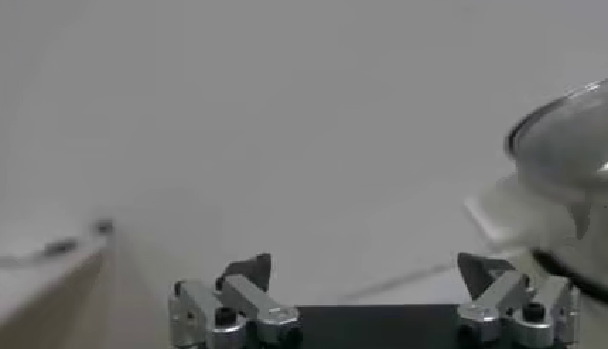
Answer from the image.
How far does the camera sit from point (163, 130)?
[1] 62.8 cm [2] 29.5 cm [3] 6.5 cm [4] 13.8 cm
1
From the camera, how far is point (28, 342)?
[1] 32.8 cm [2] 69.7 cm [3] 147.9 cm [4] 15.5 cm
2
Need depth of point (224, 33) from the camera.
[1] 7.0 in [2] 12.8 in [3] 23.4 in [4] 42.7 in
3
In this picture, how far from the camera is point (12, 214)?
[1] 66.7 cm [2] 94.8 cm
1
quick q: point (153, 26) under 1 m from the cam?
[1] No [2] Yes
2
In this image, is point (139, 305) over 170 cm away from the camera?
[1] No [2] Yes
1
